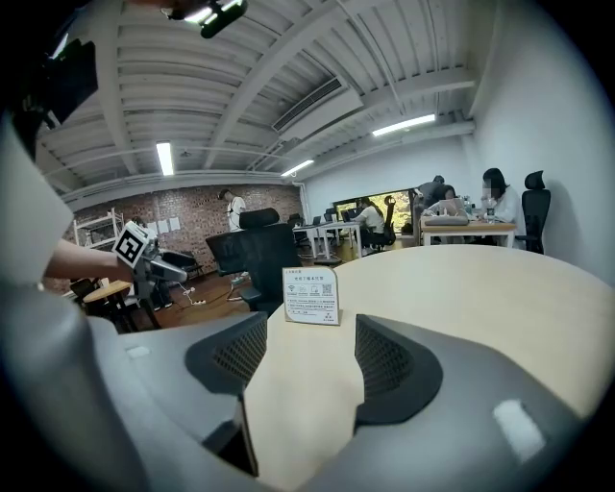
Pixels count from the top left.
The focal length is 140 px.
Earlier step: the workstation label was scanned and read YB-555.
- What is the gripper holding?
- The gripper's jaws are open and not holding anything.
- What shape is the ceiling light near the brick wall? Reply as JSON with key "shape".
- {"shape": "rectangle"}
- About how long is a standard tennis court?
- About 23.8 metres (78 feet)
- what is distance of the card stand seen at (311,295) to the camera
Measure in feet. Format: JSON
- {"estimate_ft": 0.9}
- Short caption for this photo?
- Gripper's view of a busy office
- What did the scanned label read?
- YB-555
